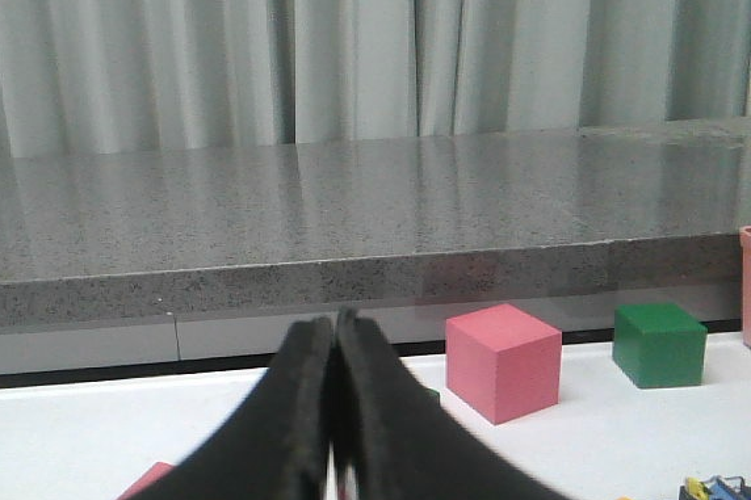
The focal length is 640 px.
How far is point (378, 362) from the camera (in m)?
0.101
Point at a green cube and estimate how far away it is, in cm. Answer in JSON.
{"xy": [659, 340], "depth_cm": 49.5}
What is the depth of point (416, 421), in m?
0.081
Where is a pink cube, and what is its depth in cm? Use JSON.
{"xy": [504, 353], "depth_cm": 45.8}
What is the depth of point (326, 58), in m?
1.135
